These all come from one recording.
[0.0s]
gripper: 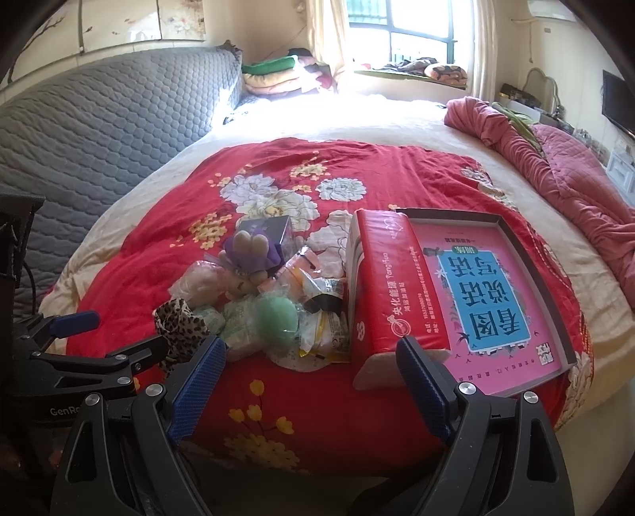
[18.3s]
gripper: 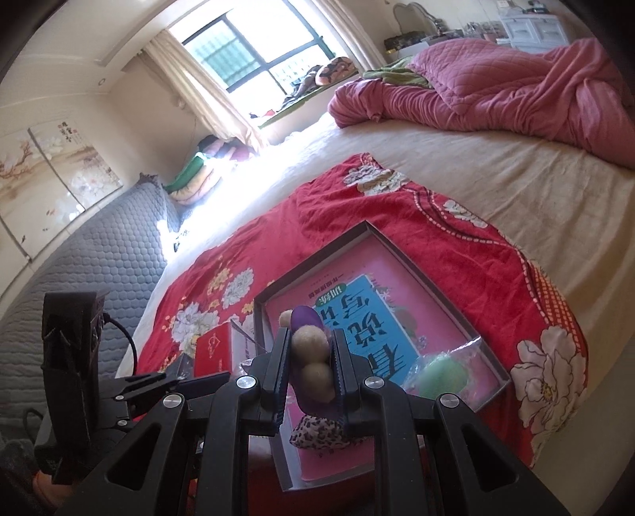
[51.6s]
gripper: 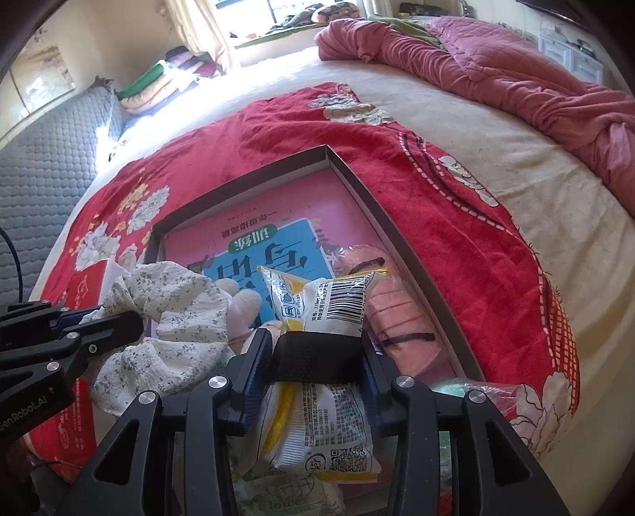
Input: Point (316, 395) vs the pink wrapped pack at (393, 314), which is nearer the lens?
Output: It looks like point (316, 395) is nearer.
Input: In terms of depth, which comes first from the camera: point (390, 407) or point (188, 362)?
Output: Looks like point (390, 407).
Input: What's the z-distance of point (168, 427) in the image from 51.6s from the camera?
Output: It's roughly 0.057 m from the lens.
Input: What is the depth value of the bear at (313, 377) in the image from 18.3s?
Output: Depth: 0.103 m.
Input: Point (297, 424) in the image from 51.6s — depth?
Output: 0.076 m or so.
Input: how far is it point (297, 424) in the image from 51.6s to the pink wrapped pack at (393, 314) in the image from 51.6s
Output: Approximately 0.081 m.
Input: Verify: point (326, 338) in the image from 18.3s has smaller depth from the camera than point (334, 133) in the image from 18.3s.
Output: Yes
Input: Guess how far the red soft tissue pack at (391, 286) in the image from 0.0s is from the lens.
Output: The red soft tissue pack at (391, 286) in the image from 0.0s sits about 0.205 m away.
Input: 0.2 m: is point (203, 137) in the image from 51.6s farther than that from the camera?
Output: Yes
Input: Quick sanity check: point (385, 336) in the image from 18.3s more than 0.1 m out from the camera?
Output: Yes
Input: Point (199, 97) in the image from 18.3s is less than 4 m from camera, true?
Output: Yes
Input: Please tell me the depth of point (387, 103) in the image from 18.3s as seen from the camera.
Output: Approximately 0.692 m.
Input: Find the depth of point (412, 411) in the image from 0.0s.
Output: Around 0.206 m.
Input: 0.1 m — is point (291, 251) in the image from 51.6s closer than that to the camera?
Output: No
